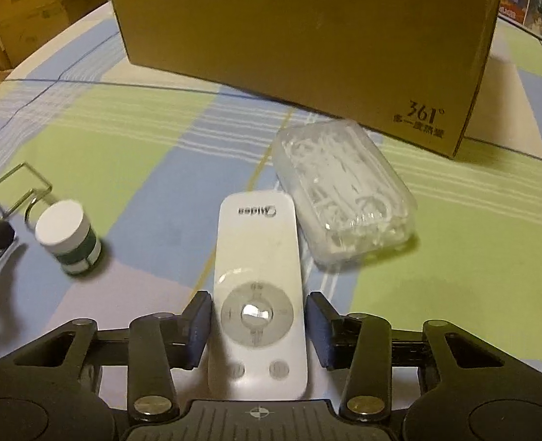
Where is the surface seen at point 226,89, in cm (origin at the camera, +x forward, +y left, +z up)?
(30.3, 3.8, 11.4)

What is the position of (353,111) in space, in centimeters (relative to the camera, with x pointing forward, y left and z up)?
(25.4, -6.1, 8.0)

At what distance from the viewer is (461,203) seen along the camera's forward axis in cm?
21.1

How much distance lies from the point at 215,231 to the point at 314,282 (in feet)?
0.210

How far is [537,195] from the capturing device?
0.212 meters

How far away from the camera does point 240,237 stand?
164mm

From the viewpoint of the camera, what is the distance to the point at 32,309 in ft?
0.565

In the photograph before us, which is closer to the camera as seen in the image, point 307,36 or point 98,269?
point 98,269

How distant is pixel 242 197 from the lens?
196 millimetres

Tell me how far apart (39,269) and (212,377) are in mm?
140

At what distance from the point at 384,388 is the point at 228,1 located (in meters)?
0.263

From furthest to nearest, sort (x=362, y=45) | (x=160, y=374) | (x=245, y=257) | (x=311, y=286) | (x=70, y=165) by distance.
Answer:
(x=70, y=165)
(x=362, y=45)
(x=311, y=286)
(x=245, y=257)
(x=160, y=374)

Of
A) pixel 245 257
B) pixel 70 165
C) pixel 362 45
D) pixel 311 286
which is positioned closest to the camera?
pixel 245 257

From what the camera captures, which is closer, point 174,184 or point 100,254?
point 100,254

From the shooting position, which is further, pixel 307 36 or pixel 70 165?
pixel 70 165

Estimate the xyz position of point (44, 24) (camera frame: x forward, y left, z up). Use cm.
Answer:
(90.9, 75.0, 65.4)

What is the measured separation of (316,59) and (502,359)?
22.4cm

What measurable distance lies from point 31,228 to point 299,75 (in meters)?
0.223

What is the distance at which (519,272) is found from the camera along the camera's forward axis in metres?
0.176

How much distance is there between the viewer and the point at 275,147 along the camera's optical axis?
0.217 m

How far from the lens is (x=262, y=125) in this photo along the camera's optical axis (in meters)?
0.269

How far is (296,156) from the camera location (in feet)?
0.671

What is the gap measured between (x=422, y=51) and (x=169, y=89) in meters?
0.220
